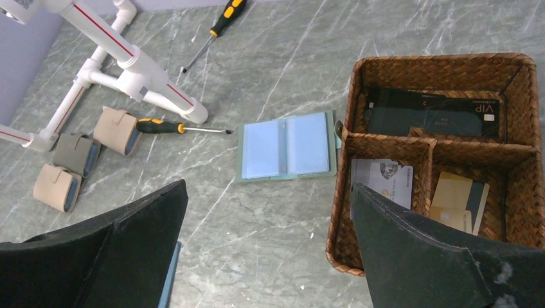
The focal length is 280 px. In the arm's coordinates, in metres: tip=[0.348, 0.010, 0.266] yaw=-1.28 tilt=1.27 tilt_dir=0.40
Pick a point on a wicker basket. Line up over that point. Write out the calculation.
Wicker basket: at (500, 162)
Spot straight below the gripper: (332, 230)
Gap right in the image ≈ 0.194 m
Gap up in the image ≈ 0.068 m
Image right, in the arm's axes = (cos(yaw), sin(yaw)) = (cos(-1.28), sin(-1.28)) = (0.287, -0.958)
Image up, in the arm's axes = (-sin(yaw), cos(yaw)) = (0.958, 0.287)
Move = gap right × image right + gap up × image up = 0.194 × (0.287, -0.958) + 0.068 × (0.958, 0.287) = (0.121, -0.166) m
New position = tip + move = (0.348, 0.010) + (0.121, -0.166) = (0.469, -0.156) m
Length of the move = √(0.121² + (-0.166)²) = 0.205 m
Already lined up (within 0.02 m)? 0.205 ≥ 0.02, so no
